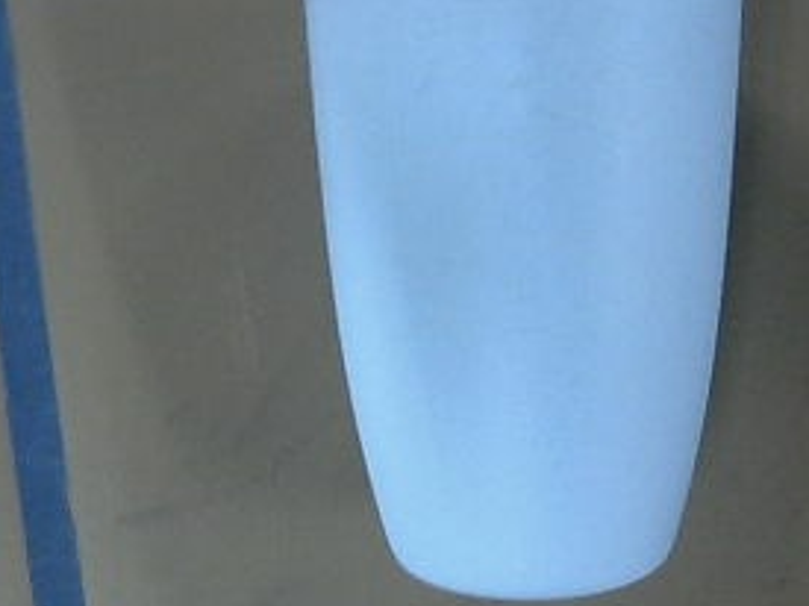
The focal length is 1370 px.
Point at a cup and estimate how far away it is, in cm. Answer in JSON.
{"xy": [525, 122], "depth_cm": 21.4}
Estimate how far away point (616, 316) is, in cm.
22.2
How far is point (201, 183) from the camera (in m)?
0.276
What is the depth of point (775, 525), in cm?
29.4
